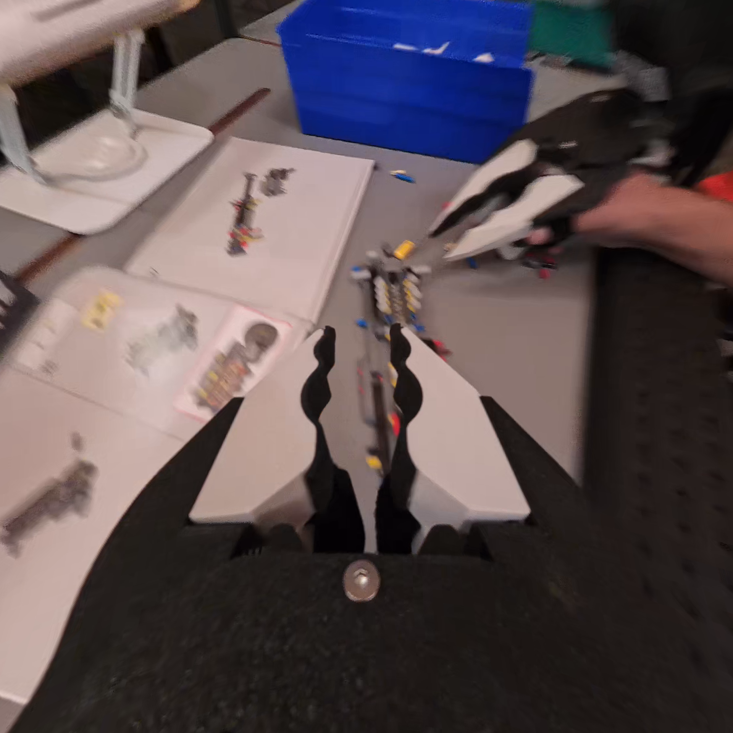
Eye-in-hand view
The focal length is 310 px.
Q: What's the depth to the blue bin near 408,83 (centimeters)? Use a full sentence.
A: The z-distance from the camera to the blue bin near 408,83 is 34.5 cm.
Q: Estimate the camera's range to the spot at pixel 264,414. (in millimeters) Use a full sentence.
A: The camera is separated from the spot at pixel 264,414 by 88 mm.
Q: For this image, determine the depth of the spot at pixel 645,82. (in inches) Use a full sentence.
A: The spot at pixel 645,82 sits 7.8 in from the camera.
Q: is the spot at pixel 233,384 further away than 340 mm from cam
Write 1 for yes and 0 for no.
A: 0
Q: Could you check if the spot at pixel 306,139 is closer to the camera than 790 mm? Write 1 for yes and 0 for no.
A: 1
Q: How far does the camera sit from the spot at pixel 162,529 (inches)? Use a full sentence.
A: The spot at pixel 162,529 is at a depth of 2.4 in.
